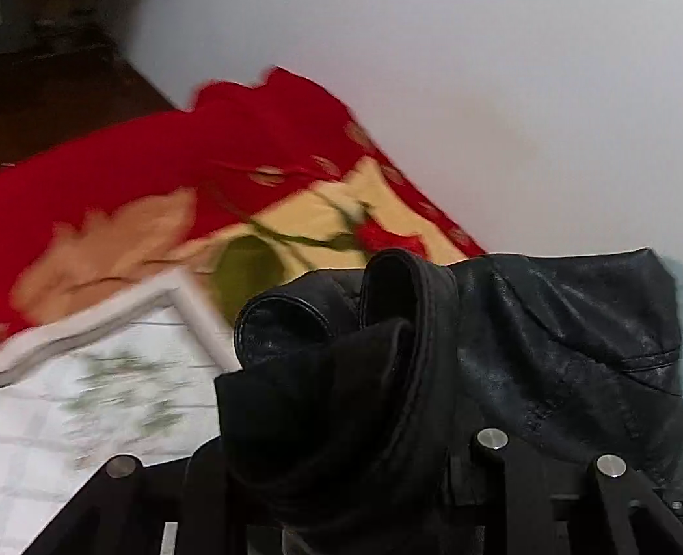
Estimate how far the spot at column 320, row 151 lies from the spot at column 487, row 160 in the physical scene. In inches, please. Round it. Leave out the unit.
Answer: 15
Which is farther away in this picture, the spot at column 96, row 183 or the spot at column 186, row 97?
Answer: spot at column 186, row 97
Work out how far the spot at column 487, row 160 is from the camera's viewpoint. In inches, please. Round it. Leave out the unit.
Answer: 34
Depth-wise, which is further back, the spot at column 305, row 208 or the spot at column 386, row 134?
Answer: spot at column 386, row 134
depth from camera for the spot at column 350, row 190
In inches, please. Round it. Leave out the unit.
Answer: 32
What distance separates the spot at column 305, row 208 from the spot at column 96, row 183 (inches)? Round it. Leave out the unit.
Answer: 14
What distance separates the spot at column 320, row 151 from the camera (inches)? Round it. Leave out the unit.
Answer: 33
